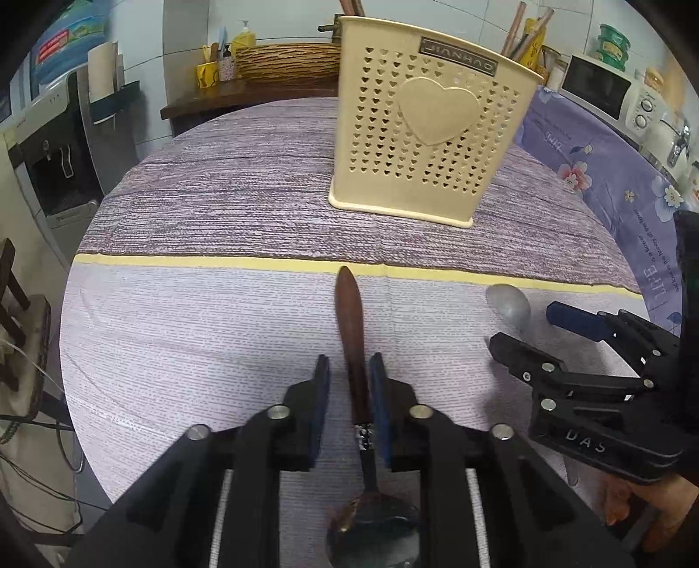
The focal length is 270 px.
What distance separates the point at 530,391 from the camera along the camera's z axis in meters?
0.133

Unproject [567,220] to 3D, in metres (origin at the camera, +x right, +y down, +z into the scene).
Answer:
(0.315, -0.105, 0.283)

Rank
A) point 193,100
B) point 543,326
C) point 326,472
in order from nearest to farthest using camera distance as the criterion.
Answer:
1. point 326,472
2. point 543,326
3. point 193,100

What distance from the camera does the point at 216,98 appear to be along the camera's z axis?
1.741 feet

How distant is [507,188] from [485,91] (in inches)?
8.32

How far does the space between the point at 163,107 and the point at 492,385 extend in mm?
1014

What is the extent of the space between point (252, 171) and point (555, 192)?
1.535 feet

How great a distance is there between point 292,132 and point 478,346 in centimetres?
34.5

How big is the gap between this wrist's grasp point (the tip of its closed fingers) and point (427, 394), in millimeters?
45

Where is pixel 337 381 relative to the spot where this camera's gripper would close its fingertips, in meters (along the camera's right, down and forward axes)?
(-0.006, 0.010, 0.001)

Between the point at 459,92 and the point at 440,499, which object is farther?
the point at 459,92

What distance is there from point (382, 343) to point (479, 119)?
0.165 m

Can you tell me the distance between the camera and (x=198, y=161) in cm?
25.7

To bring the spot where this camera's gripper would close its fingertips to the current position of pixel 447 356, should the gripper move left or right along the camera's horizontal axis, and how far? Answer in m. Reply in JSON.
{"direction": "right", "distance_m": 0.057}

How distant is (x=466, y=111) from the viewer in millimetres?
137

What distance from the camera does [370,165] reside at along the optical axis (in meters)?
0.186

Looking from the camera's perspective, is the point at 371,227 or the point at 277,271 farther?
the point at 371,227

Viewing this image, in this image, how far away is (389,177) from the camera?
0.193m

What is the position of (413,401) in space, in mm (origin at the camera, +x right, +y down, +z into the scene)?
(23, 38, 88)

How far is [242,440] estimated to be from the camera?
0.207 feet

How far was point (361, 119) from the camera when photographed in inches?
6.03

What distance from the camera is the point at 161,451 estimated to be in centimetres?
9.2

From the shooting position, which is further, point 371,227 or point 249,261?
point 371,227

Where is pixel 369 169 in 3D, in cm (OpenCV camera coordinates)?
(1.5, -9.4, 18.8)

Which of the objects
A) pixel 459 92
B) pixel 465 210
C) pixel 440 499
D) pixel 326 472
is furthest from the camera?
pixel 465 210

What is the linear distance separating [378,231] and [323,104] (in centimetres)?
41.0

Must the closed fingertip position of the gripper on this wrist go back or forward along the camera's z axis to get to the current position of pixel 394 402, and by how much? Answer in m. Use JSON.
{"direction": "back", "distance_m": 0.043}
